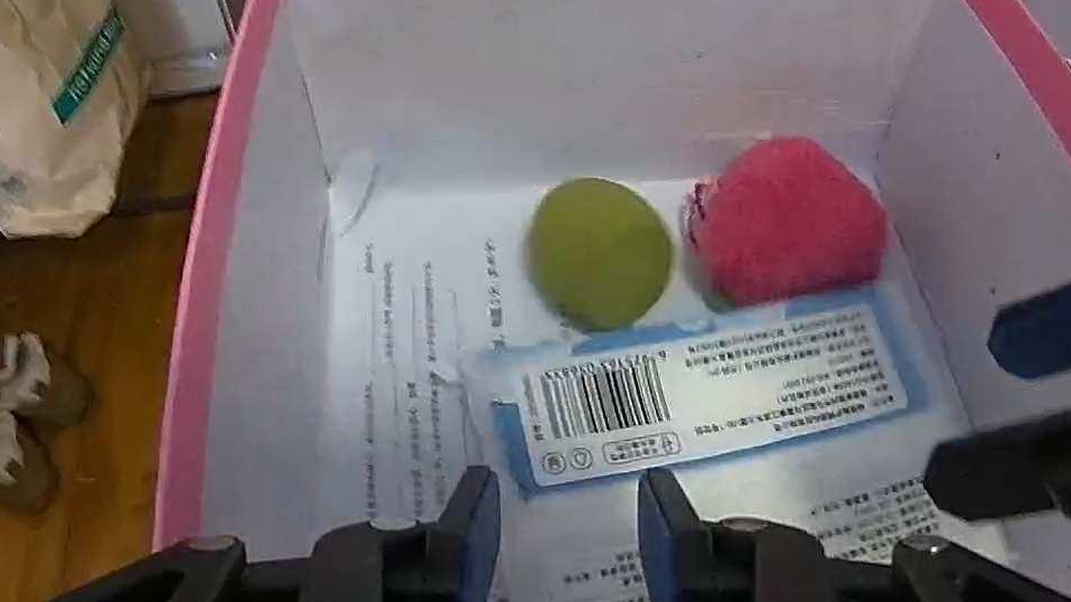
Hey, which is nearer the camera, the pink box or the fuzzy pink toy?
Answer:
pink box
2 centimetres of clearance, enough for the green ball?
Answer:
Nope.
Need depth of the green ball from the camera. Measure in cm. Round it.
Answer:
24
